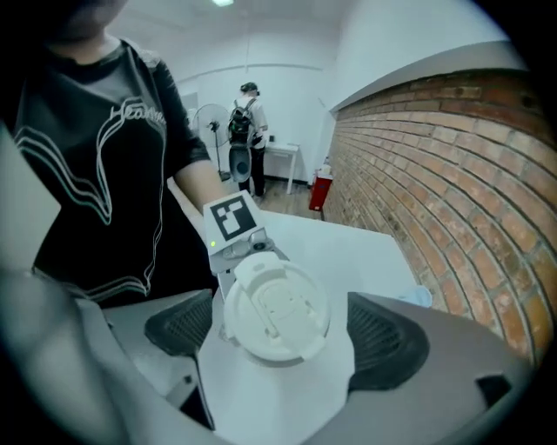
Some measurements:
From where the picture was taken, the surface at (346, 223) is about 0.96m away.
From the surface at (301, 149) to the surface at (310, 109) it is 0.68m.
Looking through the camera, the surface at (301, 149) is about 2.08m away.
In the depth comparison of the surface at (278, 117) and the surface at (365, 122), the closer one is the surface at (365, 122).
